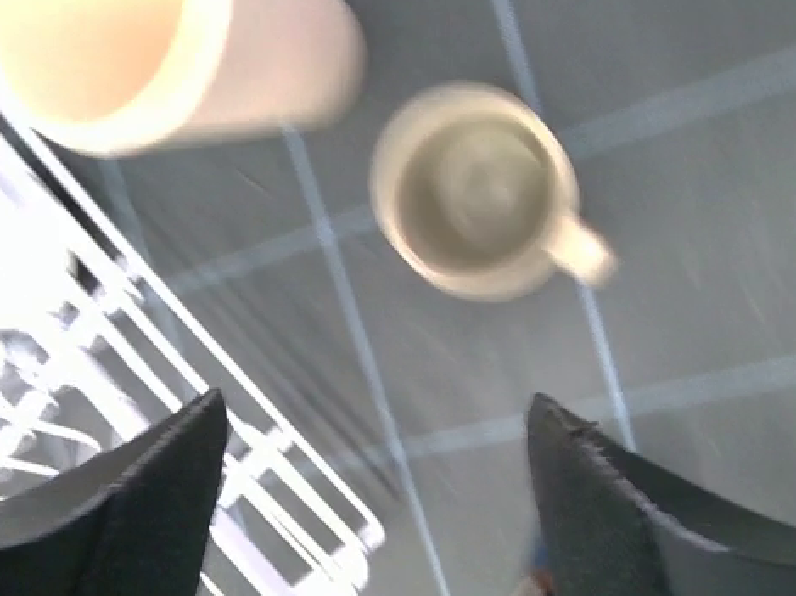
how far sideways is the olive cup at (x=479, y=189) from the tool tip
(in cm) 4.0 right
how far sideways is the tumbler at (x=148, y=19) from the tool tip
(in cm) 8.1 left
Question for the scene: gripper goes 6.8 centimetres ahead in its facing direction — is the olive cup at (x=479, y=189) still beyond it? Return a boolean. True
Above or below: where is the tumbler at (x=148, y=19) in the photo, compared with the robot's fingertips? Above
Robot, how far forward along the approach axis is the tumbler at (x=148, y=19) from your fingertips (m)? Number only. 0.146
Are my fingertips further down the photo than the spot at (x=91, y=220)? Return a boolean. True
